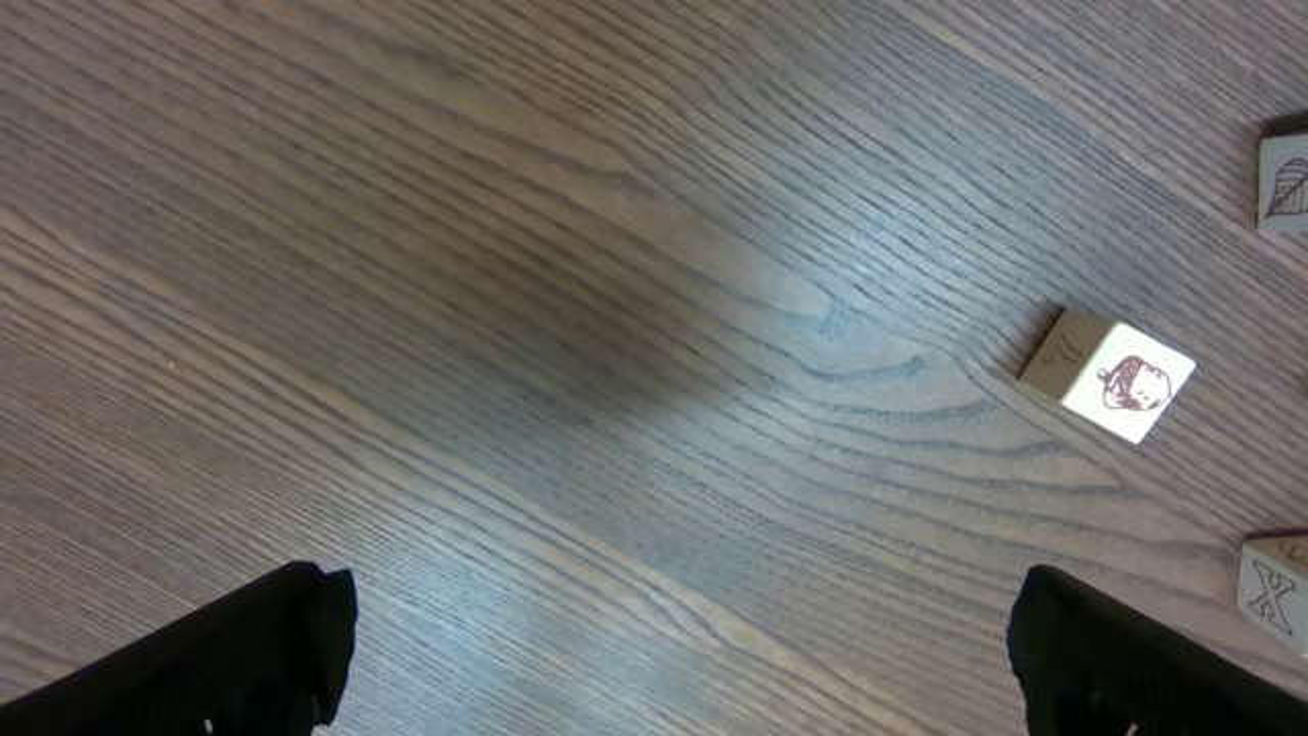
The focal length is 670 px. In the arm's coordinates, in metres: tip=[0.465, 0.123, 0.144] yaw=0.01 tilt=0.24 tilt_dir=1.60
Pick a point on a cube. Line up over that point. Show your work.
Cube: at (1100, 369)
Going straight down, the gripper lands at: (656, 376)
Error right in the image ≈ 0.139 m
Error up in the image ≈ 0.012 m
Image right, in the arm's axes = (cos(yaw), sin(yaw)) = (cos(0.01), sin(0.01)) = (1.000, 0.010)
Image up, in the arm's axes = (-sin(yaw), cos(yaw)) = (-0.010, 1.000)
Move = error right × image right + error up × image up = 0.139 × (1.000, 0.010) + 0.012 × (-0.010, 1.000) = (0.139, 0.013) m
New position = tip + move = (0.465, 0.123) + (0.139, 0.013) = (0.604, 0.136) m
Length of the move = √(0.139² + 0.013²) = 0.140 m
Lined up before moving (within 0.02 m)? 0.140 ≥ 0.02, so no
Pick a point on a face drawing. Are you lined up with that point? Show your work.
Face drawing: at (1137, 385)
Going straight down, the gripper lands at: (656, 376)
Error right in the image ≈ 0.150 m
Error up in the image ≈ 0.007 m
Image right, in the arm's axes = (cos(yaw), sin(yaw)) = (cos(0.01), sin(0.01)) = (1.000, 0.010)
Image up, in the arm's axes = (-sin(yaw), cos(yaw)) = (-0.010, 1.000)
Move = error right × image right + error up × image up = 0.150 × (1.000, 0.010) + 0.007 × (-0.010, 1.000) = (0.150, 0.009) m
New position = tip + move = (0.465, 0.123) + (0.150, 0.009) = (0.615, 0.132) m
Length of the move = √(0.150² + 0.009²) = 0.150 m
Lined up (within 0.02 m)? 0.150 ≥ 0.02, so no
